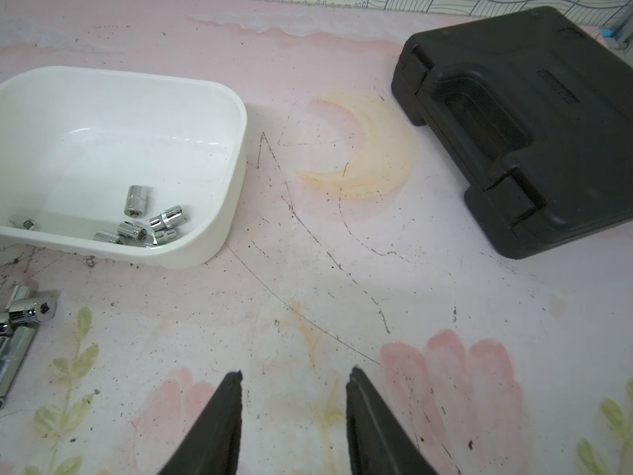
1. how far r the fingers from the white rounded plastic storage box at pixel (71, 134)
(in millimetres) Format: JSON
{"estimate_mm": 364}
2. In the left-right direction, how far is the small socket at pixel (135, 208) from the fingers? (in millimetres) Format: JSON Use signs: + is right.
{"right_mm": -156}
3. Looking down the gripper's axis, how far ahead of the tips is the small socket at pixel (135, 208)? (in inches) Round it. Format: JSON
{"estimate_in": 7}
